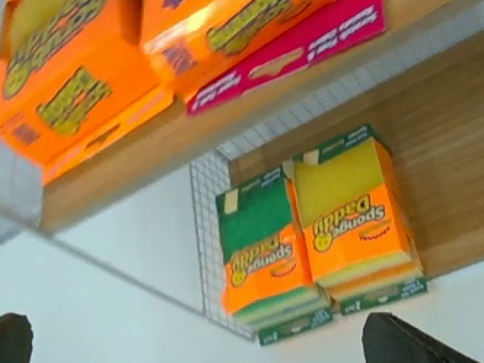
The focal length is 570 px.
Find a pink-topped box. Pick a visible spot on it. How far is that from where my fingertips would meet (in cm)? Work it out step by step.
Where the fingertips would meet: at (194, 323), depth ≈ 14.9 cm
Pink-topped box: at (349, 21), depth ≈ 23.1 cm
Ahead = object depth − fingertip depth = 23.1 − 14.9 = 8.2 cm
Right of the fingertips ≈ 6.1 cm
Down from the fingertips ≈ -11.1 cm
Straight-line distance = √(ahead² + right² + down²) = √(8.2² + 6.1² + (-11.1)²) = 15.1 cm
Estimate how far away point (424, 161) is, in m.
0.461
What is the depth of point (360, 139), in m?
0.448
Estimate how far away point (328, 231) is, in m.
0.430
